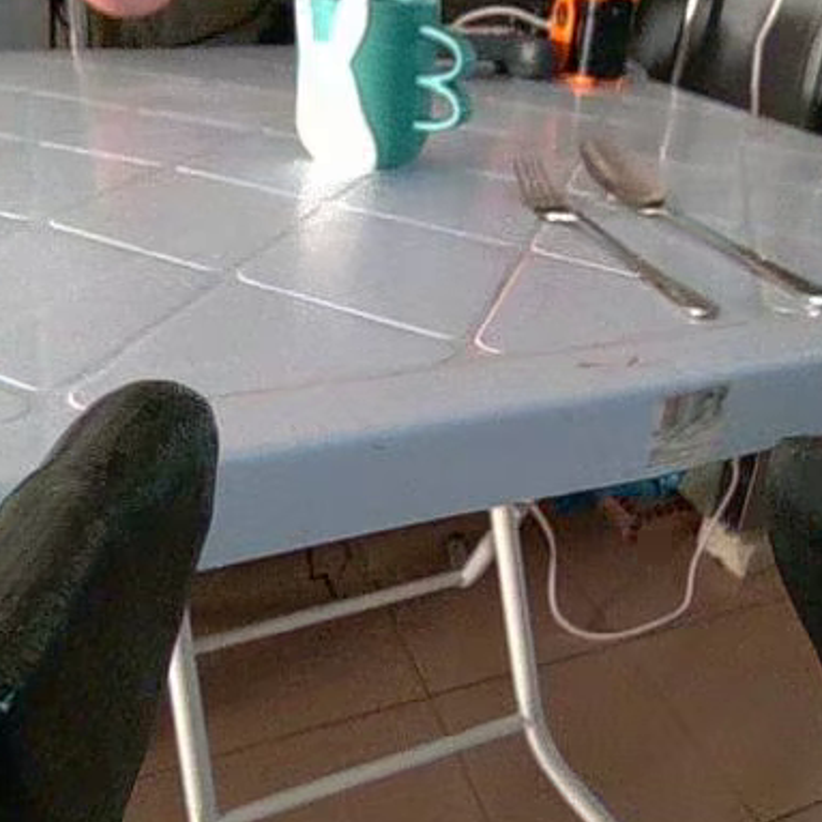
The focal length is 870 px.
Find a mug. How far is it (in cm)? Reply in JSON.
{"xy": [376, 93], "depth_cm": 48.4}
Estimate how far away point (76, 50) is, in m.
0.863
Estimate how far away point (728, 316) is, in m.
0.372
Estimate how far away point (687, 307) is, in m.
0.373
